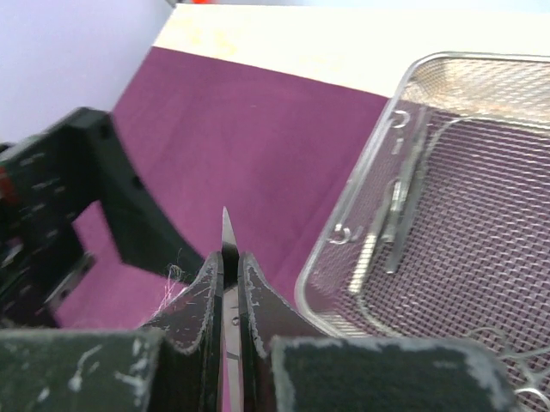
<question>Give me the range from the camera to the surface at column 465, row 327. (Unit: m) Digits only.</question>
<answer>0.299</answer>
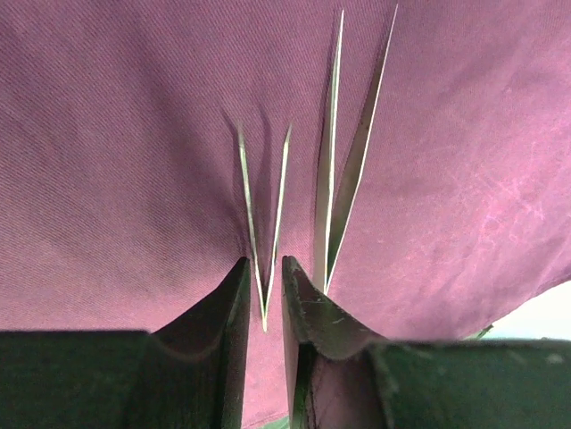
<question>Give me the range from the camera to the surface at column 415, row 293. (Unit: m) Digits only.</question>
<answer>0.254</answer>
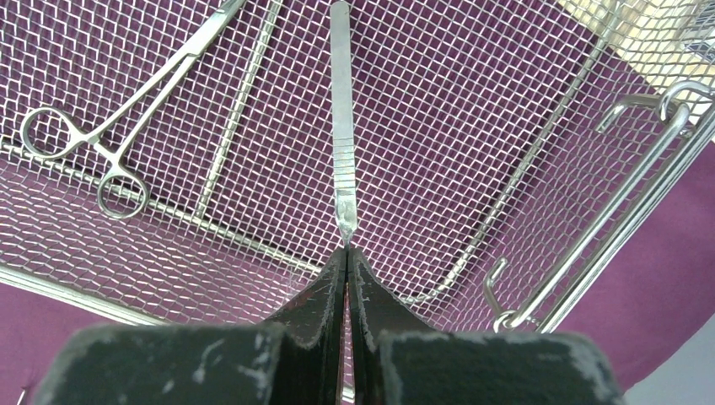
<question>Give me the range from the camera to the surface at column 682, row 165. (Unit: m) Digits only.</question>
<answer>0.134</answer>
